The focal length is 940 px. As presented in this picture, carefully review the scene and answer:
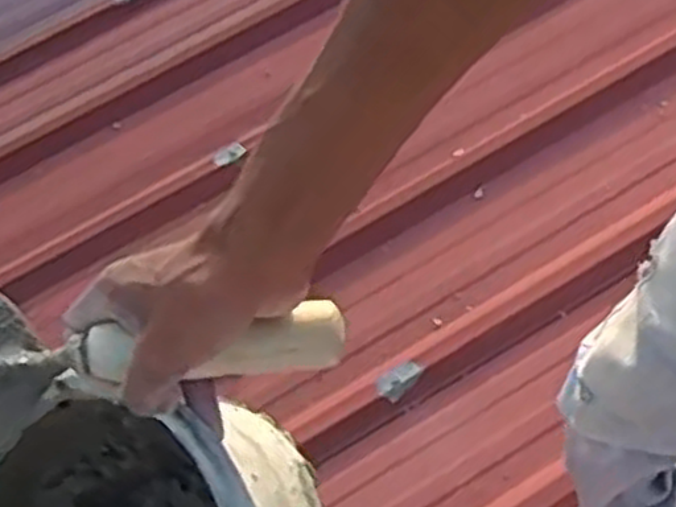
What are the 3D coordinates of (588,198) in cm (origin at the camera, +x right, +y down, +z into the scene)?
(38.1, -8.3, 140.4)

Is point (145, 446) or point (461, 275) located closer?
point (145, 446)

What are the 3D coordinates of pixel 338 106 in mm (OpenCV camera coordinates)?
(1, -62, 395)

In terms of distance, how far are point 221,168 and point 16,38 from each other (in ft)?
1.837

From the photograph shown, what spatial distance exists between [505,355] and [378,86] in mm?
927

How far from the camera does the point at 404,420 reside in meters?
1.242

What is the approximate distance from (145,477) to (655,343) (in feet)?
1.148

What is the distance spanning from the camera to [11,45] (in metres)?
1.793

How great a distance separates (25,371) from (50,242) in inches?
41.80

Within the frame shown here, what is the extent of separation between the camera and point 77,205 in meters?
1.549

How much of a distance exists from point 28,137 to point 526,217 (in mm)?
871

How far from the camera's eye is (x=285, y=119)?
1.333 ft

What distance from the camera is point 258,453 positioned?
58.9 cm

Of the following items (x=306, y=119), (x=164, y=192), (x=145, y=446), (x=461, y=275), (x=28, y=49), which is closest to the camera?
(x=306, y=119)

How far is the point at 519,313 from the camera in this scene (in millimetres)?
1301

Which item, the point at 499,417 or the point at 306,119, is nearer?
the point at 306,119

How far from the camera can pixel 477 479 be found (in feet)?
3.870

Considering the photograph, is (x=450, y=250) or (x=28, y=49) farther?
(x=28, y=49)

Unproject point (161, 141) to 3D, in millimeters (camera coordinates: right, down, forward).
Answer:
(-295, -188, 1597)

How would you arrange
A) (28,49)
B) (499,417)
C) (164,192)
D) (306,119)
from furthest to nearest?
1. (28,49)
2. (164,192)
3. (499,417)
4. (306,119)

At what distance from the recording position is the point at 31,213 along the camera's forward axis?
1.550 m

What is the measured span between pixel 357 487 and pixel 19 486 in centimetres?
67.4

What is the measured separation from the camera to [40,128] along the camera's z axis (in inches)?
65.49
